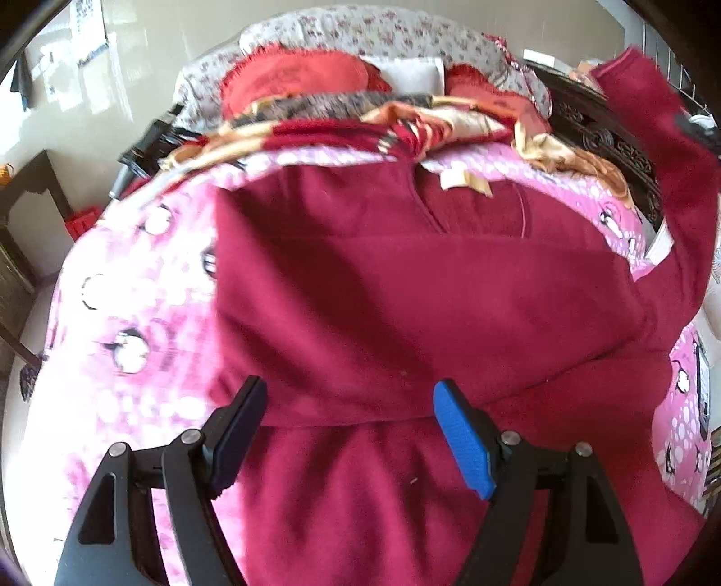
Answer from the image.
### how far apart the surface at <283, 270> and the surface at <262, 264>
1.3 cm

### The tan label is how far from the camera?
20.9 cm

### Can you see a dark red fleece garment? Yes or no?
Yes

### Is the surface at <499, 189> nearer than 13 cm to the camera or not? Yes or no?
No

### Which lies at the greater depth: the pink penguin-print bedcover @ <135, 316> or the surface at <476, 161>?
The surface at <476, 161>

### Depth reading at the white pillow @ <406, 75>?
50.7 cm

